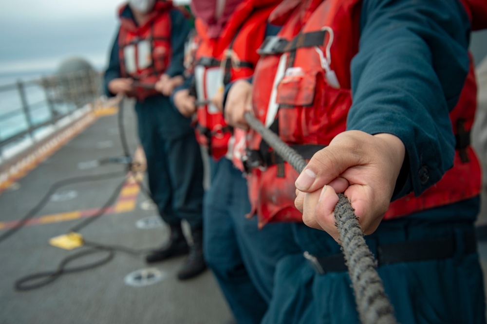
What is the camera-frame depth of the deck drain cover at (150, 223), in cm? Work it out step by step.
Opposite edges: (135, 224), (162, 220)
Physical size across the line of sight ≈ 21.3 cm
Apparent size = √((162 − 135)² + (224 − 220)²) = 27 px
Focal length ≈ 360 px
Distance = focal length × physical size / apparent size = 360 × 21.3 / 27 = 284.0 cm
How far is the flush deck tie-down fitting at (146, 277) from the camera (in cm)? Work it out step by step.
Opposite edges: (124, 280), (164, 274)
Physical size across the line of sight ≈ 24.0 cm
Apparent size = √((164 − 124)² + (280 − 274)²) = 40 px
Distance = focal length × physical size / apparent size = 360 × 24.0 / 40 = 216.0 cm
